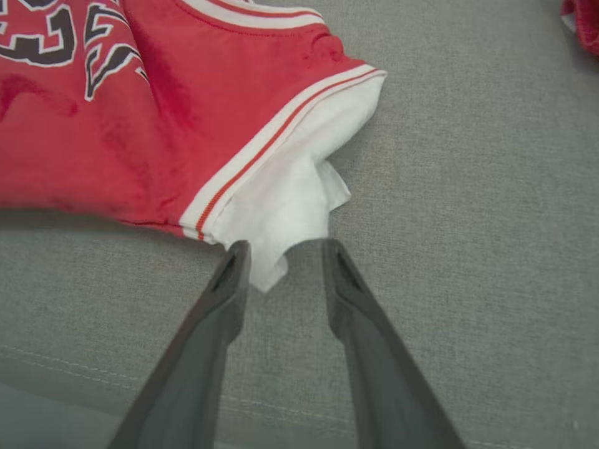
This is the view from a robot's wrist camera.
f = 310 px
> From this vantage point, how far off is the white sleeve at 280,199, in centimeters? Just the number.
14.2
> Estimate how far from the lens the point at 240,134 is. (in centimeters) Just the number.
18.3
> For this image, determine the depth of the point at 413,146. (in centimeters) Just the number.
19.7
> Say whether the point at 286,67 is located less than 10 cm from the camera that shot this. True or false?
false
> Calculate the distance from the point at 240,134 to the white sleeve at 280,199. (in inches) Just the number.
2.6
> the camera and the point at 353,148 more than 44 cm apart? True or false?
false
